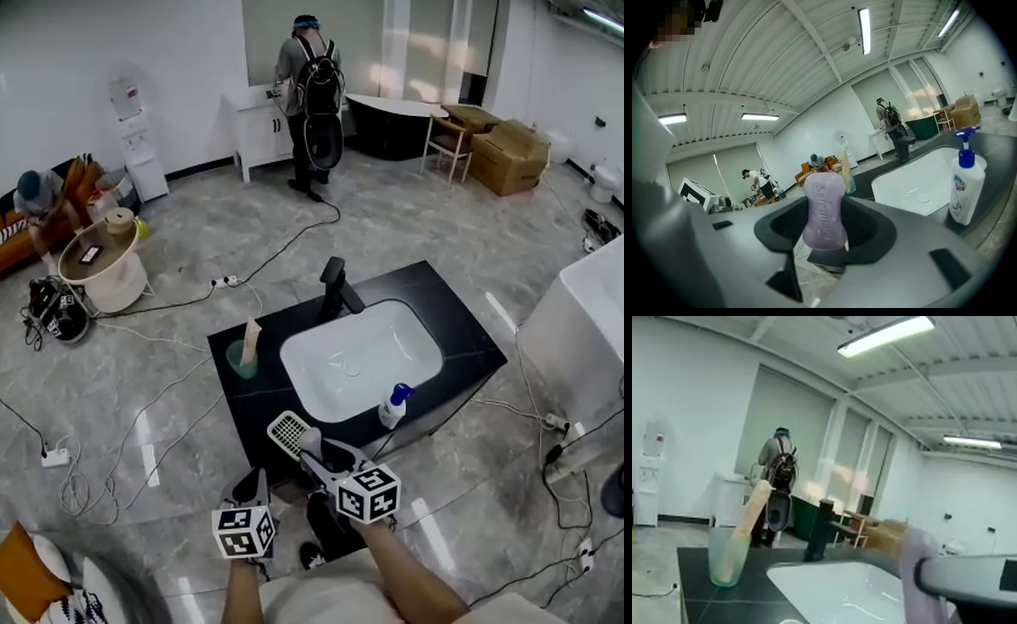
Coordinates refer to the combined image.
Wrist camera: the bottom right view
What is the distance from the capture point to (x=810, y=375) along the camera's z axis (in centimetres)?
341.8

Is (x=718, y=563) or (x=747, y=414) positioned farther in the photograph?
(x=747, y=414)

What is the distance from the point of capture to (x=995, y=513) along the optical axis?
3969mm

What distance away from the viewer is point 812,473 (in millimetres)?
3655

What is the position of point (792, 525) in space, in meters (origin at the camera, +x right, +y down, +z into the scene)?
(-0.489, 0.835, 3.112)

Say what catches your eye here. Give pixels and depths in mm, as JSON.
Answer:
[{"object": "white sink", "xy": [836, 593], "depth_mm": 463}]

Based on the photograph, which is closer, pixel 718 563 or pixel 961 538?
pixel 718 563

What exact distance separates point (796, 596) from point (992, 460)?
5.262m

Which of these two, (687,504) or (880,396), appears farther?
(880,396)

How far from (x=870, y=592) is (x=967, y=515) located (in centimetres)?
502.4

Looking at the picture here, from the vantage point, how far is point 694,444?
2438mm

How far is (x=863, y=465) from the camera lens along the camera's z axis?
4.263 meters

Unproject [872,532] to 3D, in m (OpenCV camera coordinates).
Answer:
(0.741, 0.924, 3.101)

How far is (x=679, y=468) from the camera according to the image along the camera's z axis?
2324 mm

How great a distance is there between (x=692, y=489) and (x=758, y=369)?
1.903 m

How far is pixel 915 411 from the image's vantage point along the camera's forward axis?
4156 millimetres

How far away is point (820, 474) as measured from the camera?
367.5 cm

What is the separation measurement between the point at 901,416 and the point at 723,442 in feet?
11.643
